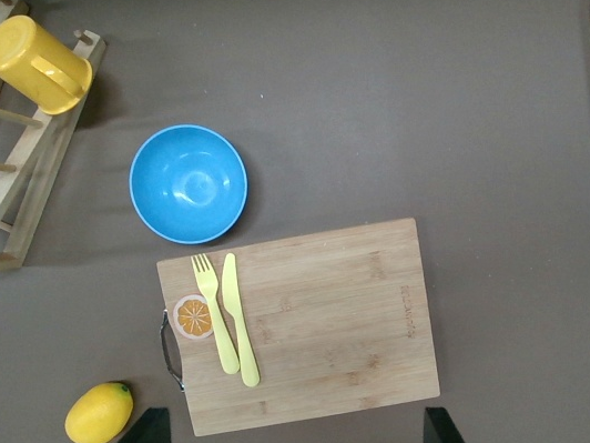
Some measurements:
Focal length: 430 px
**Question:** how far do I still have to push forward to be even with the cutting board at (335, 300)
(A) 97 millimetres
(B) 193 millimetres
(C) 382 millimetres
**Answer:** (C)

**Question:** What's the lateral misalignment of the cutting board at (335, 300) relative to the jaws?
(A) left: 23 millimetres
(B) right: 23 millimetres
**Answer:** (B)

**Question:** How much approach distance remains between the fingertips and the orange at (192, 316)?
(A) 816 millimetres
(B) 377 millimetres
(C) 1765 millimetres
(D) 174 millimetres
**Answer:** (B)

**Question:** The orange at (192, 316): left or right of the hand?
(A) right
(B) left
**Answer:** (B)

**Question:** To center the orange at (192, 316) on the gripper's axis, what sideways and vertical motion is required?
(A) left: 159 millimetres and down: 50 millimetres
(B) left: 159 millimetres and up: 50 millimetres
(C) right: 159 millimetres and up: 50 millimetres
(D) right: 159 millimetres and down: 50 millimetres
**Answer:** (A)

